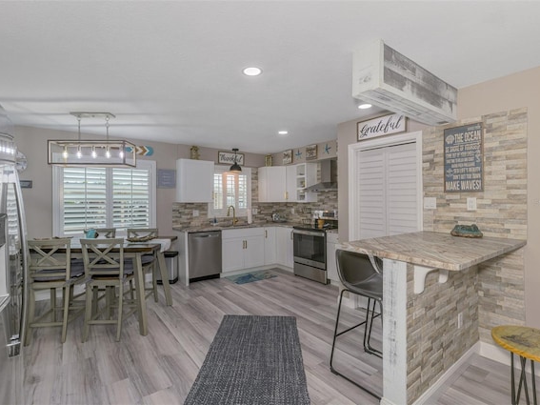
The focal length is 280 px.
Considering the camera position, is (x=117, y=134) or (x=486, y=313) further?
(x=117, y=134)

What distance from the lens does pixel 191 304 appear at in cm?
367

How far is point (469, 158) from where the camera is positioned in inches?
99.3

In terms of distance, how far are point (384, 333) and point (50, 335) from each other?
321 cm

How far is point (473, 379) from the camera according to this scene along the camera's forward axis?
2175mm

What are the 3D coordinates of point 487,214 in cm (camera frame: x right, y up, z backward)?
(185, -11, -242)

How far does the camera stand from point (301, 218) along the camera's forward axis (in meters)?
5.76

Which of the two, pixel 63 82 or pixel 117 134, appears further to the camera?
pixel 117 134

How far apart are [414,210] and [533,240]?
1.00 metres

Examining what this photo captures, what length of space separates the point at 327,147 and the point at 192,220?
2802 mm

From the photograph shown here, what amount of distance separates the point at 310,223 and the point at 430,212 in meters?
2.81

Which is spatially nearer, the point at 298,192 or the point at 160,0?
the point at 160,0

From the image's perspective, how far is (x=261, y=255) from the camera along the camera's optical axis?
5.38 meters

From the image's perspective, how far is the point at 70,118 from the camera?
3.34 metres

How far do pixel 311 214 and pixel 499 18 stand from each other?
13.5 feet

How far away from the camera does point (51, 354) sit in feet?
8.14

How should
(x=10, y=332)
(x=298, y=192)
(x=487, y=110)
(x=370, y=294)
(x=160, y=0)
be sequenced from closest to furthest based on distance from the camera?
(x=10, y=332)
(x=160, y=0)
(x=370, y=294)
(x=487, y=110)
(x=298, y=192)

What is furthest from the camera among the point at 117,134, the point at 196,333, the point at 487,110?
the point at 117,134

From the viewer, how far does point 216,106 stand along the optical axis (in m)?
3.00

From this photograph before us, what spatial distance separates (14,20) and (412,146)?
3.41 metres

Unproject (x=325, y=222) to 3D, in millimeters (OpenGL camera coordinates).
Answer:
(977, -355, -4965)

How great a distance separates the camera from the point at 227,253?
16.2ft

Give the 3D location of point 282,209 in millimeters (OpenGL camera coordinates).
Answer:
(272, -149, -6223)
